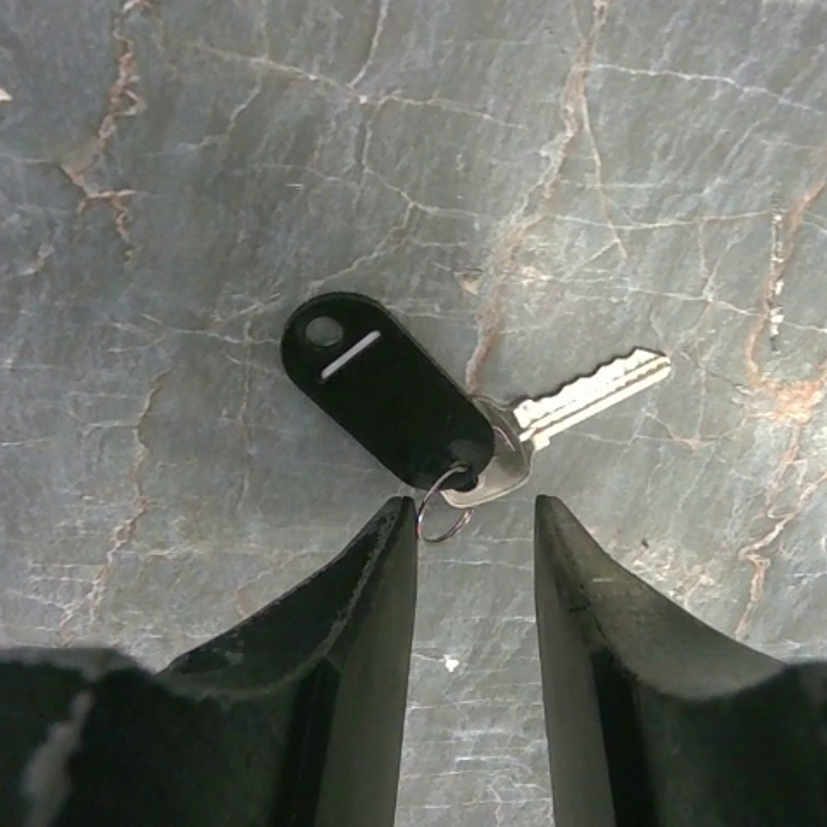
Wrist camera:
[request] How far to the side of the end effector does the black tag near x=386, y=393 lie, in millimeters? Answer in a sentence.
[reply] Seen from the wrist camera, the black tag near x=386, y=393 is offset from the fingertips by 15 mm left.
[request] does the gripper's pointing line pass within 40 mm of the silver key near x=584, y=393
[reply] yes
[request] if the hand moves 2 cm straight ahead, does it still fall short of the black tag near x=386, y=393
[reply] no
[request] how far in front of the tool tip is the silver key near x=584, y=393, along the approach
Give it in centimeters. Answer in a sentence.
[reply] Measured along the approach axis, the fingertips are short of the silver key near x=584, y=393 by 1.7 cm.
